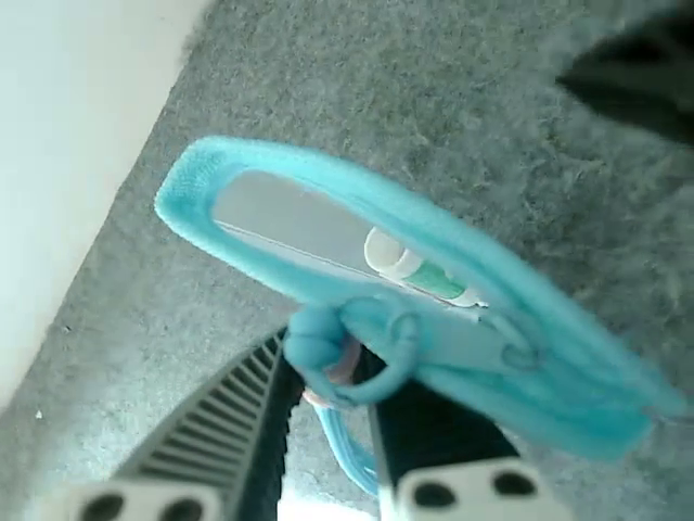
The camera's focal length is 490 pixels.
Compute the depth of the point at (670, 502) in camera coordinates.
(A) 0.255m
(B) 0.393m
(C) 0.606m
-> A
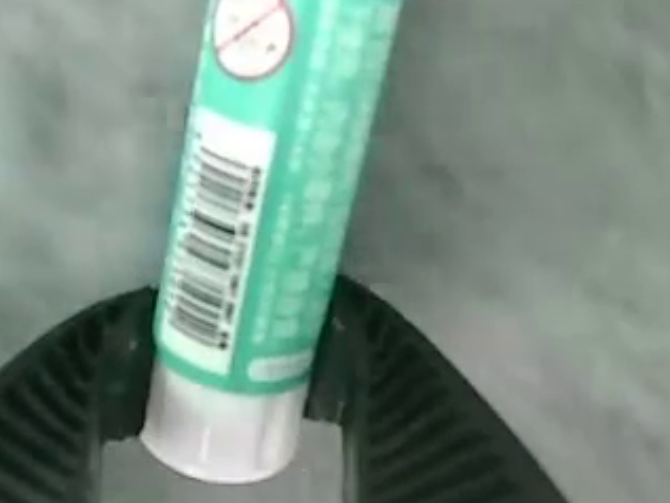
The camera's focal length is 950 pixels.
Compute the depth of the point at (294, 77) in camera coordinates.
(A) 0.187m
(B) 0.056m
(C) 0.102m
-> C
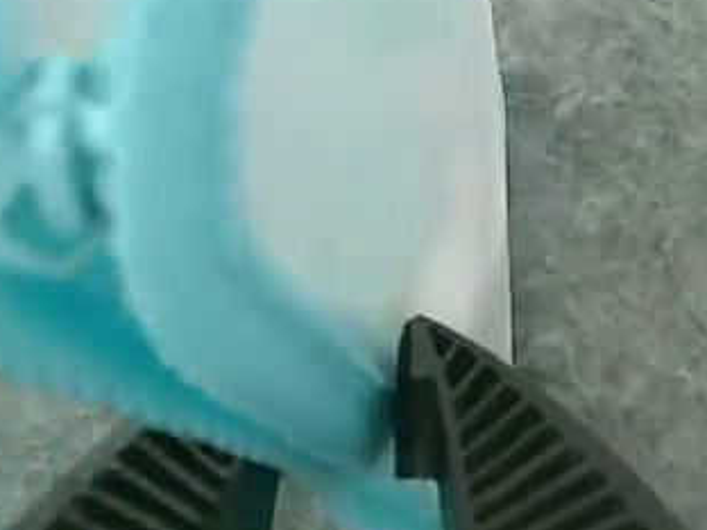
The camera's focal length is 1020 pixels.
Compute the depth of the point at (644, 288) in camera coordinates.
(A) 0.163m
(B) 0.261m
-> B
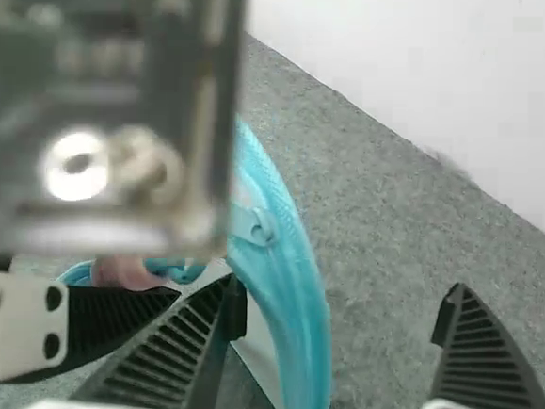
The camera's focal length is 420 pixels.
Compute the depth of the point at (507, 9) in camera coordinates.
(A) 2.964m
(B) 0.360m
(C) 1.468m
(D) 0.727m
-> B
